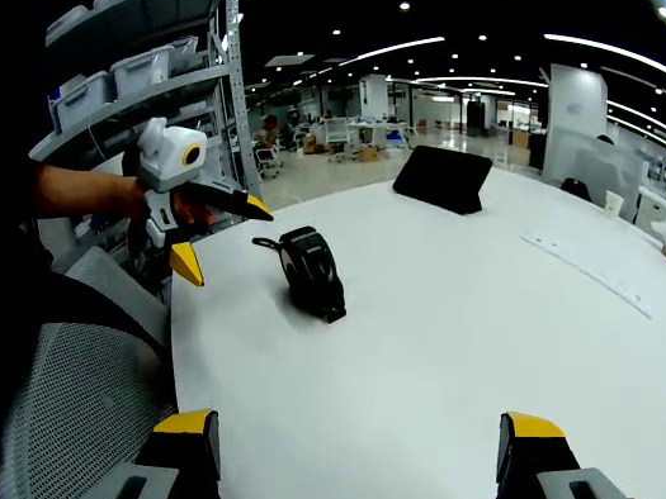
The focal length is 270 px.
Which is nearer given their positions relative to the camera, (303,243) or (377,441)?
(377,441)

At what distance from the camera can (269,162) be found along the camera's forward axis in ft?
12.517

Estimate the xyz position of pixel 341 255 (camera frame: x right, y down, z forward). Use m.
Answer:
(0.013, 0.009, 0.406)

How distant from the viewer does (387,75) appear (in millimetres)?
4736

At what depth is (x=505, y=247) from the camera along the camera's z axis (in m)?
0.384

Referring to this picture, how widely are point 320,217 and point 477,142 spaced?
517.4 centimetres

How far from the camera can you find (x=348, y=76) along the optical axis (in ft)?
16.286

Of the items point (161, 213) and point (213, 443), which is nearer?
point (213, 443)

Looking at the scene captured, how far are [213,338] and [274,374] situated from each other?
0.098 m

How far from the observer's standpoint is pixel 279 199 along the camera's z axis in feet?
9.269

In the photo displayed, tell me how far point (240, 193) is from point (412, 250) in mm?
262

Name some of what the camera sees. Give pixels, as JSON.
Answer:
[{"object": "grey mesh chair", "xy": [78, 405]}]

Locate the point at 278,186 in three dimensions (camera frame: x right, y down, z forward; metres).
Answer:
(-0.681, -0.784, 3.237)

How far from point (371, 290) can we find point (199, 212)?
9.64 inches

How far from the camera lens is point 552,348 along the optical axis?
201 mm

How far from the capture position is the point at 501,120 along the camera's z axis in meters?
4.279

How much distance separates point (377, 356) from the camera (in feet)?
0.775

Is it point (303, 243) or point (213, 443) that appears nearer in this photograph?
point (213, 443)
